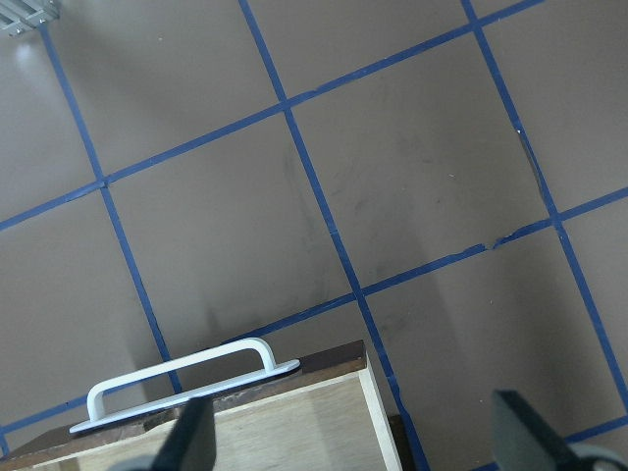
[INFO] Wrist-cam up/down from the gripper axis toward the drawer located at (293, 418): Down
[INFO] remaining TCP advance to the drawer located at (293, 418): 24 cm
[INFO] the drawer located at (293, 418) L/R of the jaws: Left
